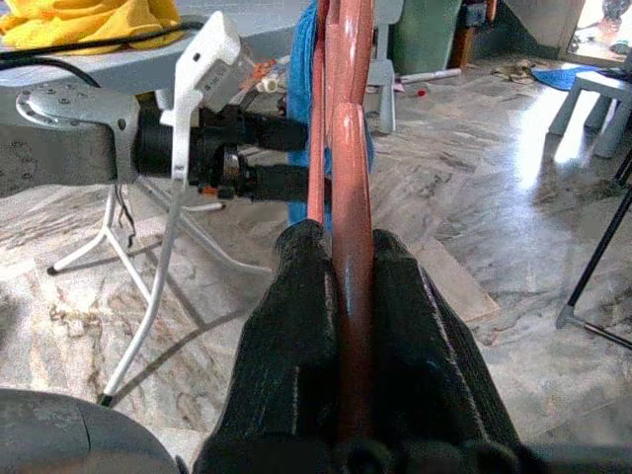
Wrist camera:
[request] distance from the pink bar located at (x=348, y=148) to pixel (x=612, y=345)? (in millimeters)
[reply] Approximately 1176 mm.
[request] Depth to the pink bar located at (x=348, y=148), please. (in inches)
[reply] Close to 3.3 in.
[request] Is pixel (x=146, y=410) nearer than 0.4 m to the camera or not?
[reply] no
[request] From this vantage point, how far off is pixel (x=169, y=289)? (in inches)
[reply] I'd estimate 45.5 in.
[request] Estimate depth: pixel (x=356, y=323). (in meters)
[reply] Approximately 0.069 m.
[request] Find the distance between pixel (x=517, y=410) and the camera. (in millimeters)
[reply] Roughly 864 mm.
